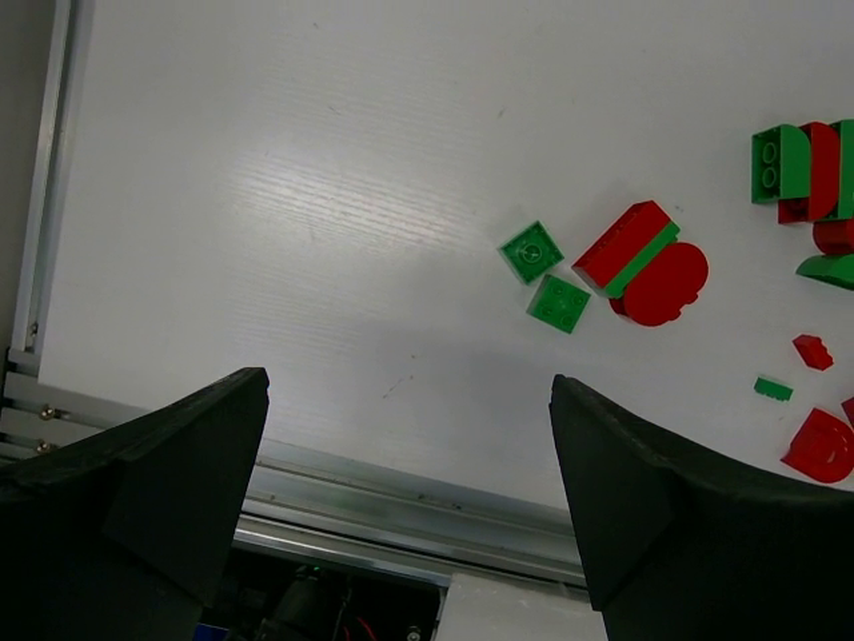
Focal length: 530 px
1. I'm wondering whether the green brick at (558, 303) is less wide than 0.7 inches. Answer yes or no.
No.
